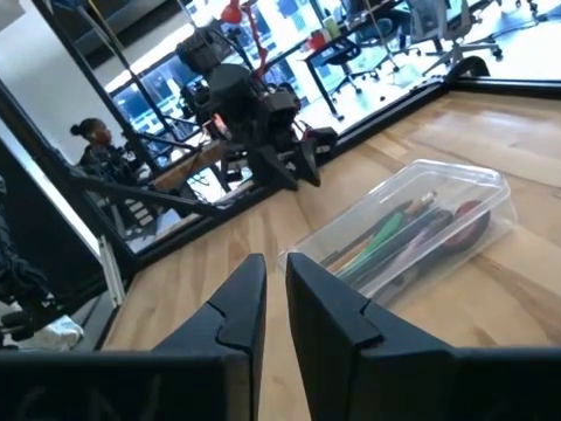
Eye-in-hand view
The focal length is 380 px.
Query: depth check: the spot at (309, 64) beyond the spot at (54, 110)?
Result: Yes.
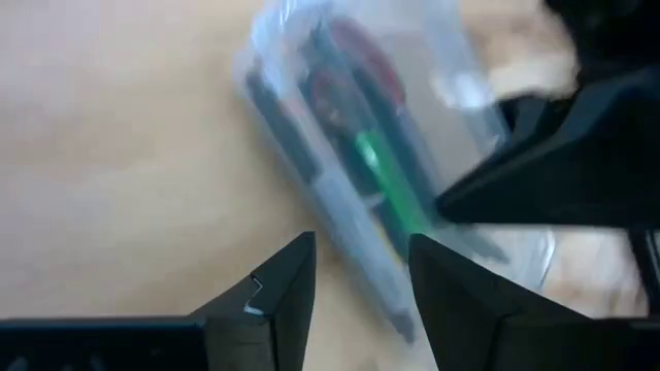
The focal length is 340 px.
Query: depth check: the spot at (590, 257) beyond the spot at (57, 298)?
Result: Yes.
